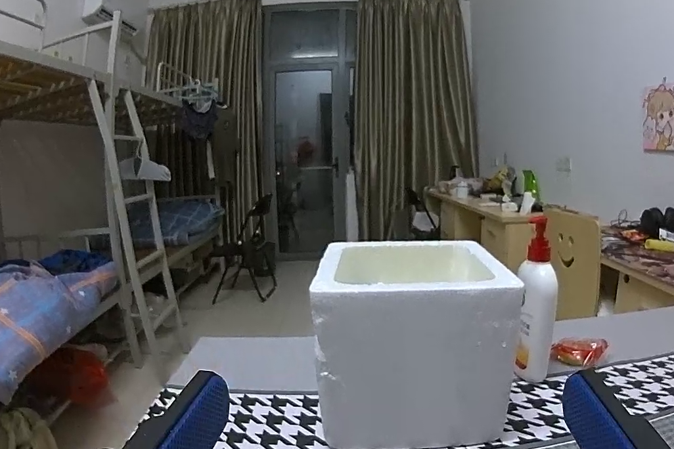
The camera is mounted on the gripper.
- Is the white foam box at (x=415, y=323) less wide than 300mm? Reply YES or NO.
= YES
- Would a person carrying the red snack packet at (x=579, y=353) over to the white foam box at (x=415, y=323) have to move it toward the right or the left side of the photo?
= left
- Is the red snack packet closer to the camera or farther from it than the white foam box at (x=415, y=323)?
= farther
